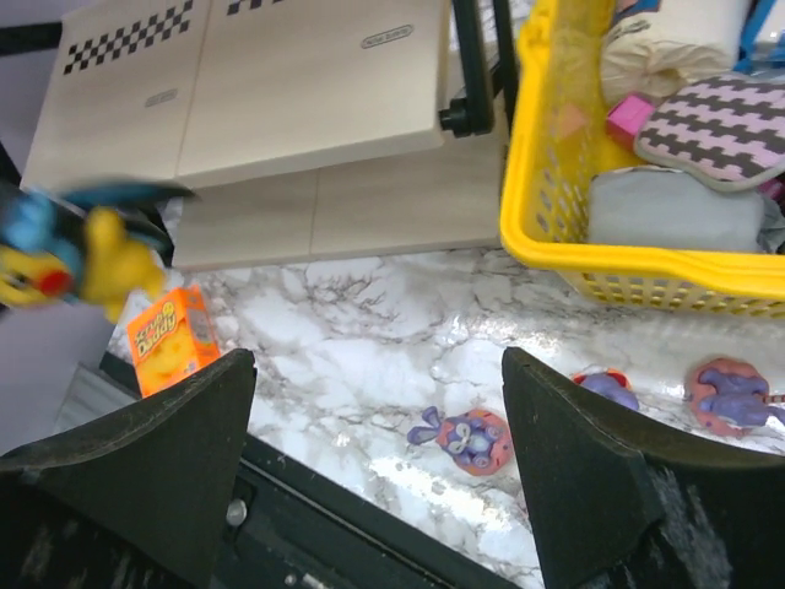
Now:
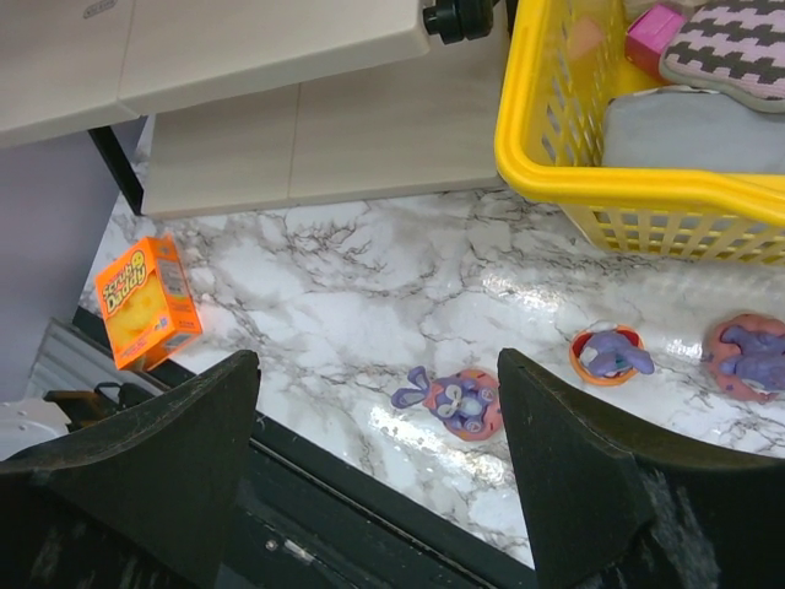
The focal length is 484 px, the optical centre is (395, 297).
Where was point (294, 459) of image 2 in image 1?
[313, 496]
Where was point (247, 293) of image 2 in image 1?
[269, 340]
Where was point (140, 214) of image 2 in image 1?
[170, 266]
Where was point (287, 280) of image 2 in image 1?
[307, 328]
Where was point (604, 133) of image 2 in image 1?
[589, 203]
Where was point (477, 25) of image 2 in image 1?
[483, 124]
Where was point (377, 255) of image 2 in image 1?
[390, 306]
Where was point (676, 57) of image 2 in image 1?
[647, 140]
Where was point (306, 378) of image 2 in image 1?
[324, 419]
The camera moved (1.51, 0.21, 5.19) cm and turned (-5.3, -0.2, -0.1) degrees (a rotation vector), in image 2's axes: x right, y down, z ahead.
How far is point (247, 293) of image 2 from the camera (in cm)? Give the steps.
Same point in image 1: (269, 340)
Lens distortion: small
Corrected for the turn = (269, 340) rotated by (5.3, 0.2, 0.1) degrees = (271, 295)
Parallax in x = 271 - 247 = 24 px
Pixels from centre = 271 - 395 = -124 px
Depth = (focal length × move right - pixels from centre × move ahead) / parallax = (484 × 1.51 - (-124) × 5.19) / 24 = (730.84 - (-643.56)) / 24 = 1374.4 / 24 = 57.3 cm
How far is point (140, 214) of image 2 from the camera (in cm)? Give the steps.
Same point in image 1: (170, 266)
Lens distortion: small
Corrected for the turn = (170, 266) rotated by (5.3, 0.2, 0.1) degrees = (170, 220)
Parallax in x = 170 - 140 = 30 px
Pixels from centre = 170 - 395 = -225 px
Depth = (focal length × move right - pixels from centre × move ahead) / parallax = (484 × 1.51 - (-225) × 5.19) / 30 = (730.84 - (-1167.75)) / 30 = 1898.59 / 30 = 63.3 cm
